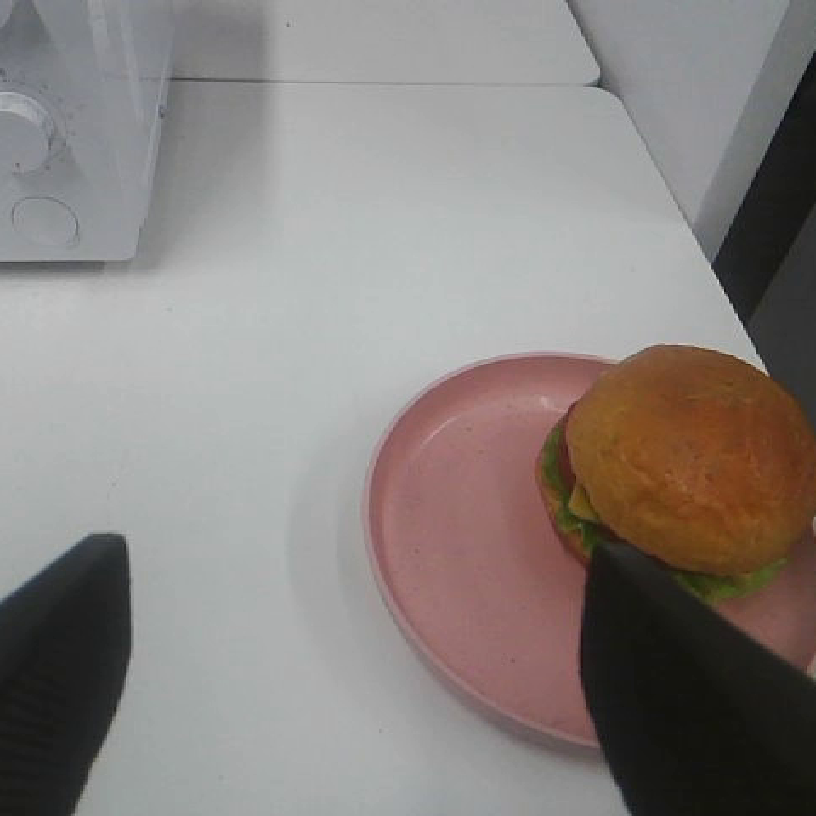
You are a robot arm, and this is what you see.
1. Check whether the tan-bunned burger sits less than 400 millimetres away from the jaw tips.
yep
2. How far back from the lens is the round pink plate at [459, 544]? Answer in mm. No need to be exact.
405 millimetres
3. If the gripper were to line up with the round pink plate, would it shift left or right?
right
